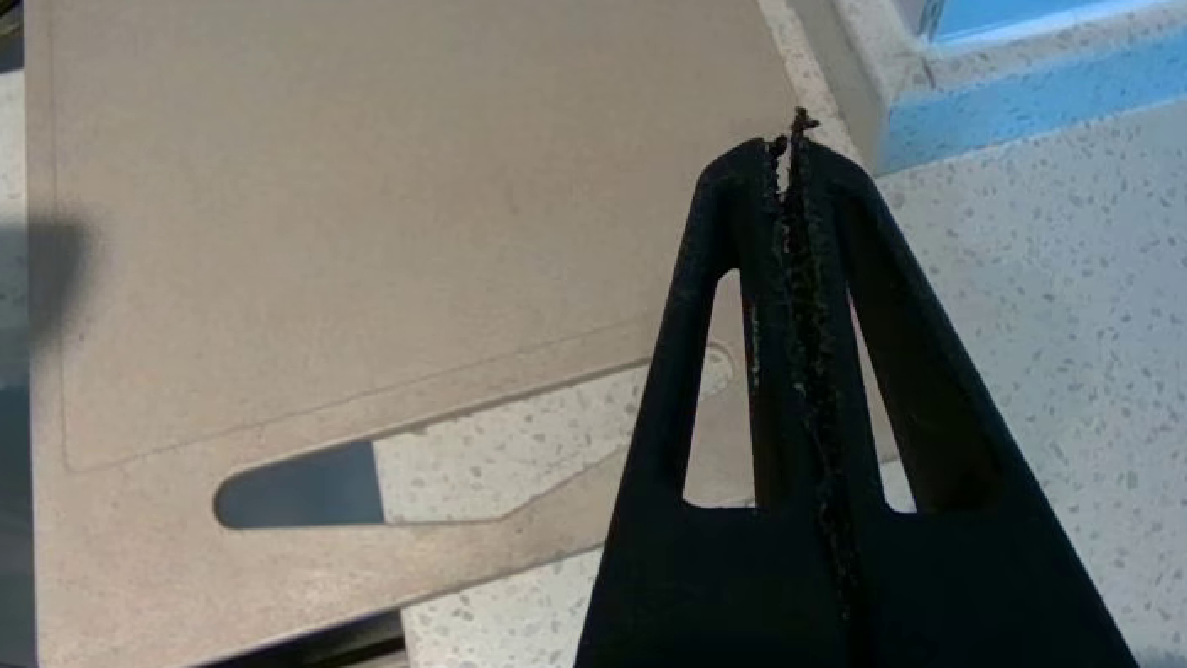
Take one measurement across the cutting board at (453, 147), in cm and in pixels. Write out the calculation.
Physical size ≈ 24.4 cm
Endpoints: (43, 227), (788, 82)
Size in the image = √((788 - 43)² + (227 - 82)²) = 759 px
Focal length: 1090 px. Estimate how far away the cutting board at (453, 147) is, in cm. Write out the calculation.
Distance = focal length · physical size / size in the image = 1090 · 24.4 / 759 = 35.0 cm
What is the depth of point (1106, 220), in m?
0.346
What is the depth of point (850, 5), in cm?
33.1
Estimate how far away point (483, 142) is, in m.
0.355
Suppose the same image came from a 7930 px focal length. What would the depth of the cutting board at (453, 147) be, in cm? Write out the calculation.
Distance = focal length · physical size / size in the image = 7930 · 24.4 / 759 = 254.9 cm
